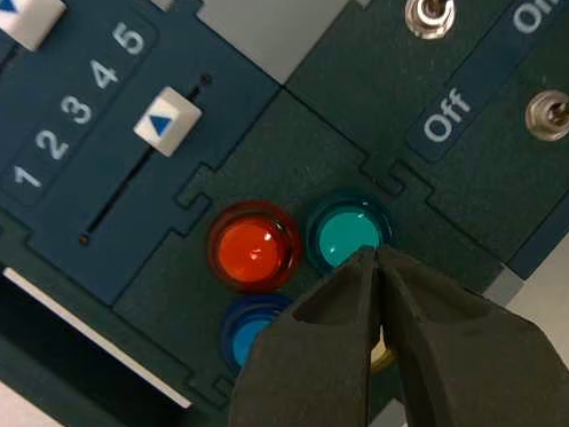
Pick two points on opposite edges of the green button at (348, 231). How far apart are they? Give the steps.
Physical size ≈ 2.0 cm
Edges: (318, 246), (373, 220)
Size in pixels = √((373 − 318)² + (246 − 220)²) = 61 px
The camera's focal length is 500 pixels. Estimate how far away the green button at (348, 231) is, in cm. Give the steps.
Distance = focal length × physical size ÷ size in pixels = 500 × 2.0 ÷ 61 = 16.4 cm
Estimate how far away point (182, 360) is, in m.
0.178
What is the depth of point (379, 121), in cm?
17.0
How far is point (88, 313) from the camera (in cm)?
17.5
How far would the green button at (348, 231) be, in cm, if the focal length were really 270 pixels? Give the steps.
Distance = focal length × physical size ÷ size in pixels = 270 × 2.0 ÷ 61 = 8.9 cm
